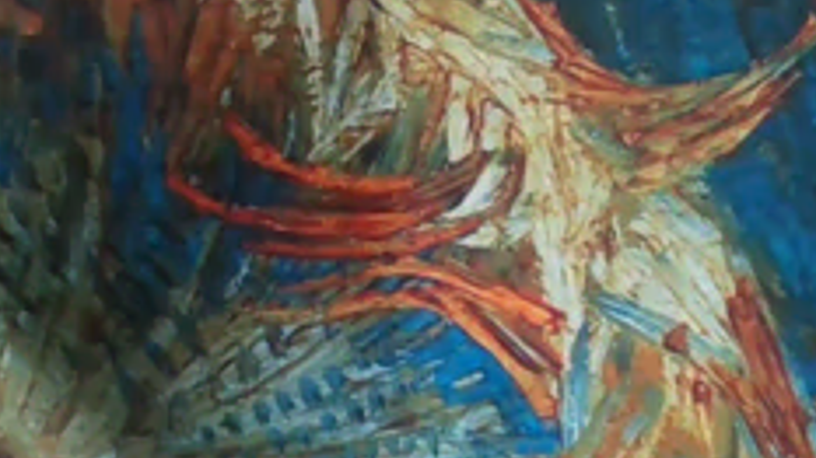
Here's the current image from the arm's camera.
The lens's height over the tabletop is 42.2 cm.
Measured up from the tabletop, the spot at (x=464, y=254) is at 0.0 cm.
